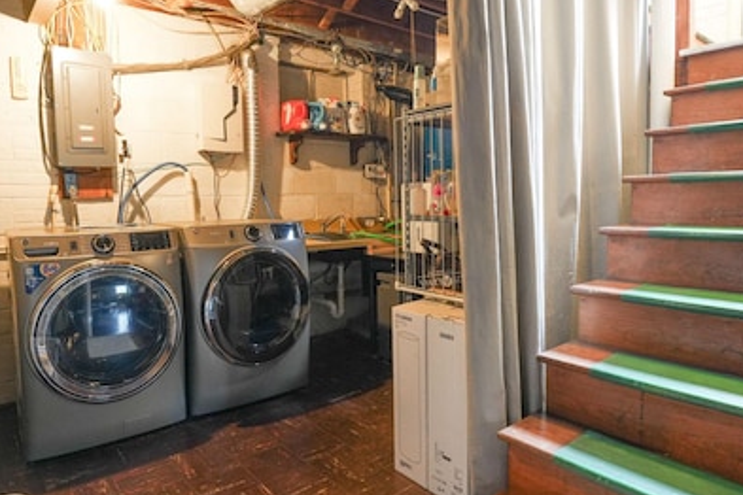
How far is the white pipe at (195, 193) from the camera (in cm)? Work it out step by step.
Opposite edges: (192, 170), (197, 221)
Actual size ≈ 35.9 cm
Size in pixels = sqrt((197 - 192)^2 + (221 - 170)^2) = 51 px
Focal length ≈ 490 px
Distance from the camera = focal length * actual size / size in pixels = 490 * 35.9 / 51 = 344.9 cm
